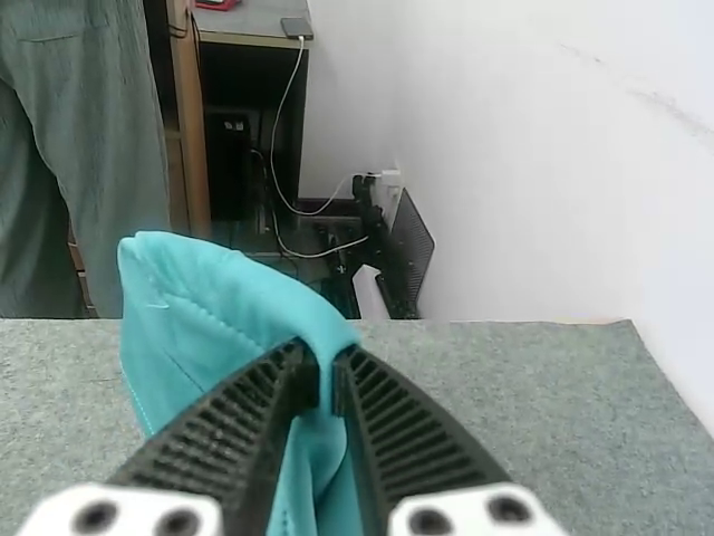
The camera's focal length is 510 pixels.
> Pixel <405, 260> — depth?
I'd say 1460 mm.
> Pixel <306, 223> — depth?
I'd say 1810 mm.
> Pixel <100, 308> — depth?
I'd say 1018 mm.
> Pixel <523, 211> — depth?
I'd say 830 mm.
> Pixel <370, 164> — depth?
I'd say 1744 mm.
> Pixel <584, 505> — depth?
I'd say 433 mm.
